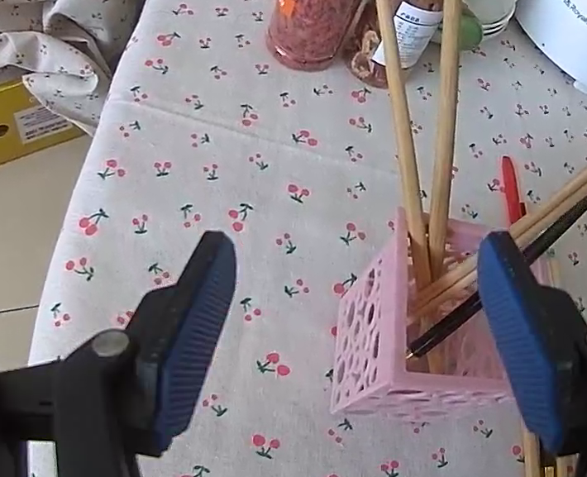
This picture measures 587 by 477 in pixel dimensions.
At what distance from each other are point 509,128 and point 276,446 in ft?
1.02

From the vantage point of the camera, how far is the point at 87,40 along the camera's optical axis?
0.51 m

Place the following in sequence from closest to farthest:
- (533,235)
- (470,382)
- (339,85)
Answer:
(470,382)
(533,235)
(339,85)

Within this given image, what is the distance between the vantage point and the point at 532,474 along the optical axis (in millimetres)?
257

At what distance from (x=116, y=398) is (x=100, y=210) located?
0.727 feet

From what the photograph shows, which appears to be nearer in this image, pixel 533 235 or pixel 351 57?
pixel 533 235

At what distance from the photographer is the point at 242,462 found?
9.46 inches

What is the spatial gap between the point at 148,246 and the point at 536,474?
0.26m

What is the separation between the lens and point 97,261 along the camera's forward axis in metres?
0.27

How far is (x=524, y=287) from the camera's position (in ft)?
0.31

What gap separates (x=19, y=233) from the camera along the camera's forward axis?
0.57 meters

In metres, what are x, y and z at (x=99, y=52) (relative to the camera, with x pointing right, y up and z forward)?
(-0.229, 0.201, 0.529)

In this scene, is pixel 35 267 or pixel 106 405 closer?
pixel 106 405

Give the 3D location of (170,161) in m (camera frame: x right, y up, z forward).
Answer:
(-0.076, 0.045, 0.304)

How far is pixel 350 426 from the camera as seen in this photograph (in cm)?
26.1

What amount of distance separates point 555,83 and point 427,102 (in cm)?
17.0

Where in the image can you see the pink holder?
(417, 341)

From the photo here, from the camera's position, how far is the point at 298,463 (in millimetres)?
246
